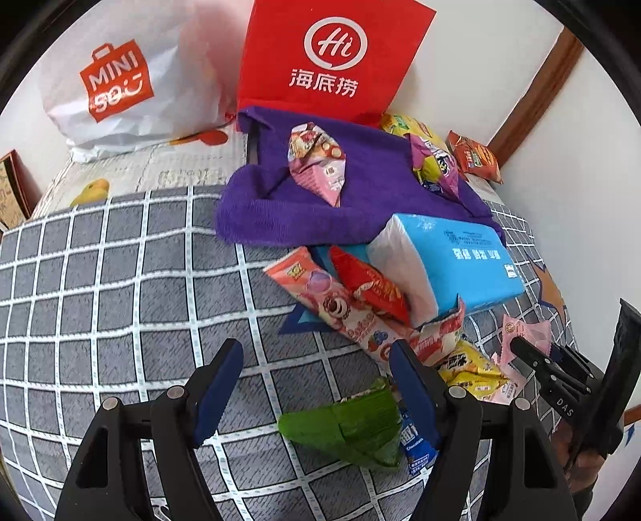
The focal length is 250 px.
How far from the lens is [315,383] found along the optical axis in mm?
153

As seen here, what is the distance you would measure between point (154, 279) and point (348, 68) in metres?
0.341

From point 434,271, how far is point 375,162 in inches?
9.11

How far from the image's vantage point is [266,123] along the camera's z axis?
0.809ft

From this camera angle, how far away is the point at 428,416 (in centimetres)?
6.7

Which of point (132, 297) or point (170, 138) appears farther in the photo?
point (170, 138)

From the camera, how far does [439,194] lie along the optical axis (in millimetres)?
322

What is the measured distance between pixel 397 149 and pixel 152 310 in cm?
39.8

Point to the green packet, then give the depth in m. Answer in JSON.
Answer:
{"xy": [353, 425], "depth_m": 0.099}

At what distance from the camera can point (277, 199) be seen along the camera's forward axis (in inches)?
8.88

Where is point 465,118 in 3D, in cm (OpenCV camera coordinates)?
(38.0, -40.6, 43.9)

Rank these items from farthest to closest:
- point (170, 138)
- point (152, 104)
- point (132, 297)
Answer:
1. point (170, 138)
2. point (152, 104)
3. point (132, 297)

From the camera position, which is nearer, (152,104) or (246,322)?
(246,322)

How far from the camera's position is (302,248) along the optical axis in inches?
7.65

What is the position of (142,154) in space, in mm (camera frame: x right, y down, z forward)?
(-222, -159, 227)

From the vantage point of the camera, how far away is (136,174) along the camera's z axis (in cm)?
20.8

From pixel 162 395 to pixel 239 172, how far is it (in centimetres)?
17.5

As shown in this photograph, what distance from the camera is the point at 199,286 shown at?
0.166 meters
